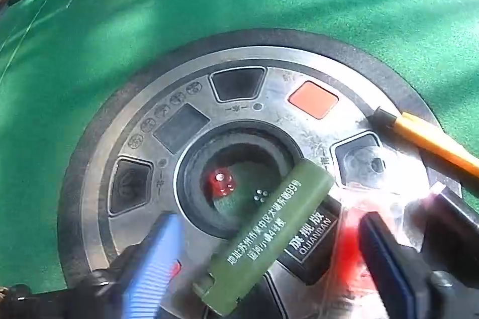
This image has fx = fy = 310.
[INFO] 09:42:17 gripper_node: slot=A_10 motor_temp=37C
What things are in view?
Green cylinder, round grey panel, red die, orange pen-like object, clear and red item, gripper fingers
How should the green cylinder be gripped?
Gently across its narrow width, around the middle
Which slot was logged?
A_10
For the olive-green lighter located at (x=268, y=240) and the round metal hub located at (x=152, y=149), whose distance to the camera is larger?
round metal hub
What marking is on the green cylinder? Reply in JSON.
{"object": "green cylinder", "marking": "white Chinese characters"}
